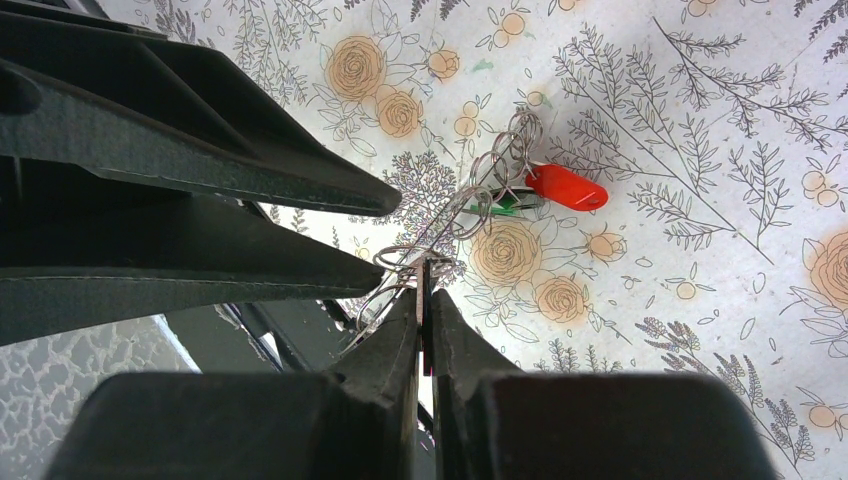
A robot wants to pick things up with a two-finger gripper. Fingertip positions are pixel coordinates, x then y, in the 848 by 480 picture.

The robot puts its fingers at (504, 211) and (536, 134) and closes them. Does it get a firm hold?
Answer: No

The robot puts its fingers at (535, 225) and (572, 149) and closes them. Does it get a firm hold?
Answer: Yes

